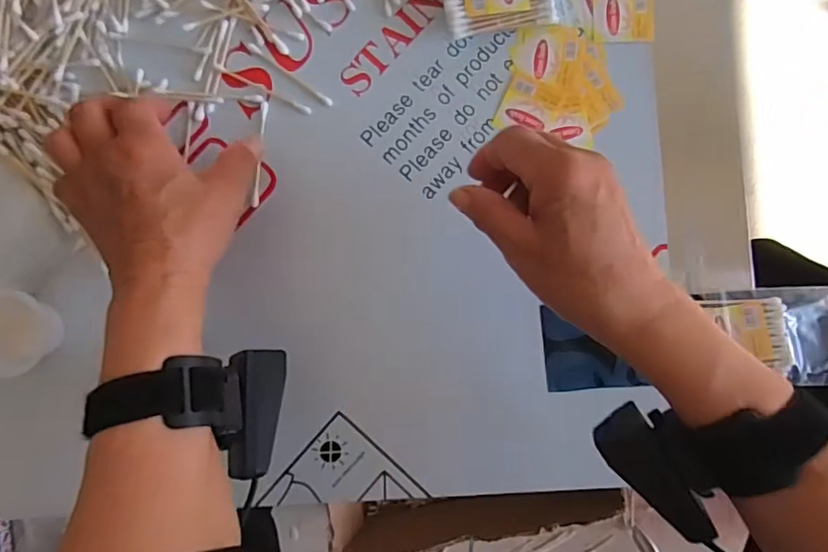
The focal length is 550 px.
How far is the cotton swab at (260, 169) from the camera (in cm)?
38.4
